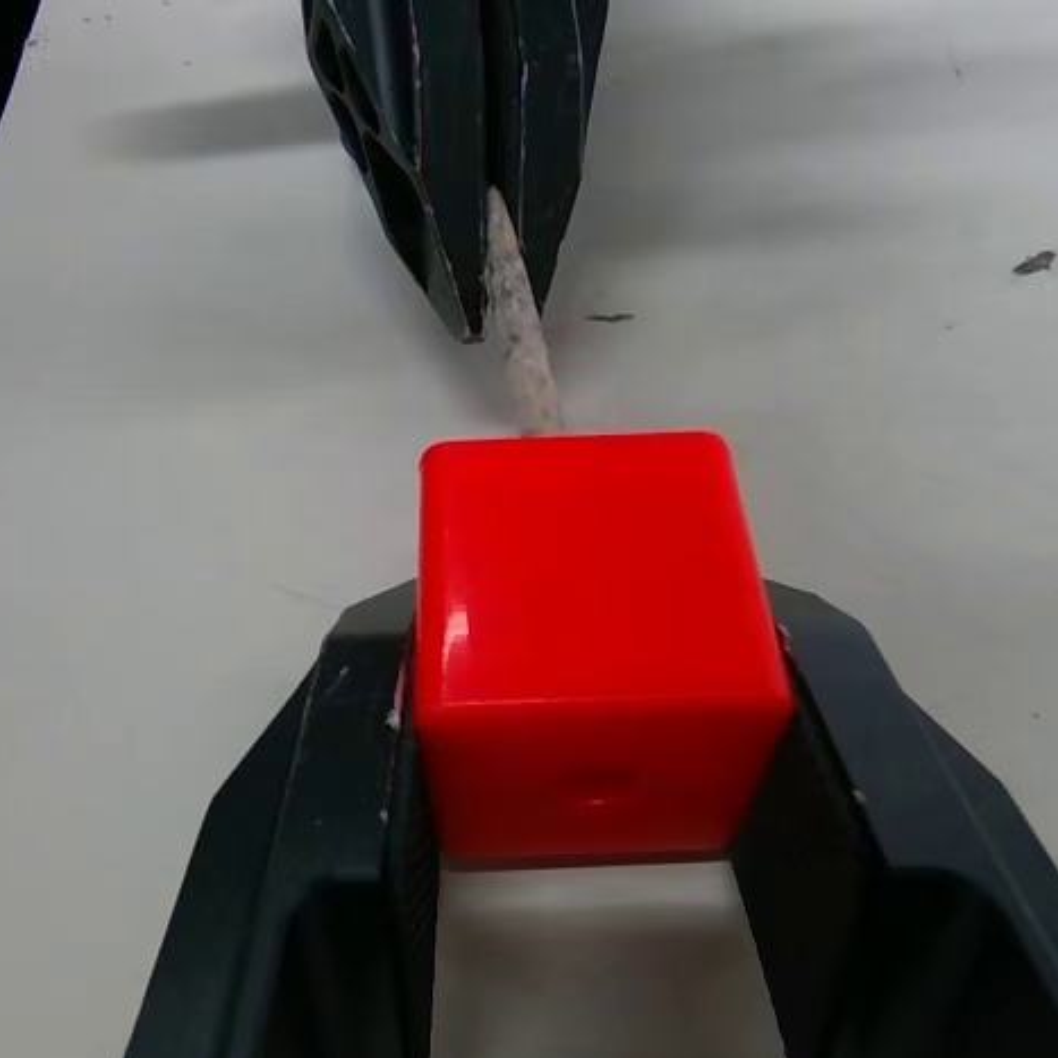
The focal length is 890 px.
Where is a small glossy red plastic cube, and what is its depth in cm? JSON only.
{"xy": [603, 696], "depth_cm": 6.4}
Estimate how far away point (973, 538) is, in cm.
9.6
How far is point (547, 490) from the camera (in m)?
0.076
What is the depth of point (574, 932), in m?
0.079
